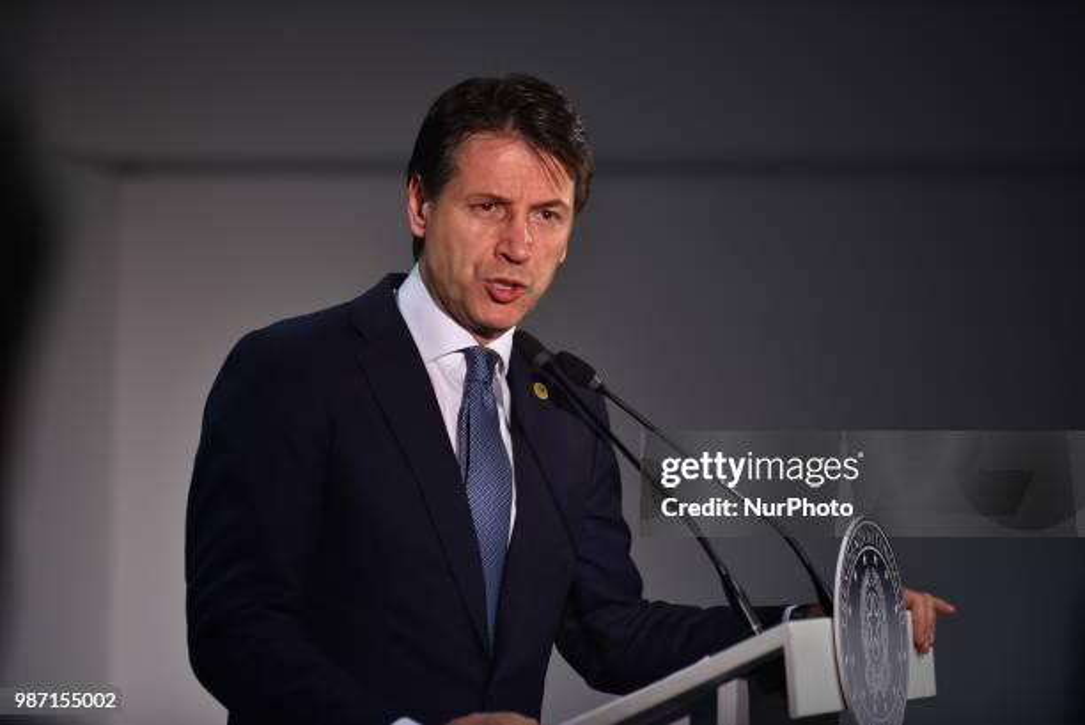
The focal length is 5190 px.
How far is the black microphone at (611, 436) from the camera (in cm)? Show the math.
Edge pixels: (521, 333), (762, 626)
True size across the view ≈ 33.7 cm
Size in the image = √((762 − 521)² + (626 − 333)²) = 379 px
Distance = focal length × true size ÷ size in the image = 5190 × 33.7 ÷ 379 = 461.5 cm
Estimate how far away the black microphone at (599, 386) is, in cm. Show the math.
Edge pixels: (561, 350), (830, 593)
True size across the view ≈ 32.1 cm
Size in the image = √((830 − 561)² + (593 − 350)²) = 363 px
Distance = focal length × true size ÷ size in the image = 5190 × 32.1 ÷ 363 = 459.0 cm
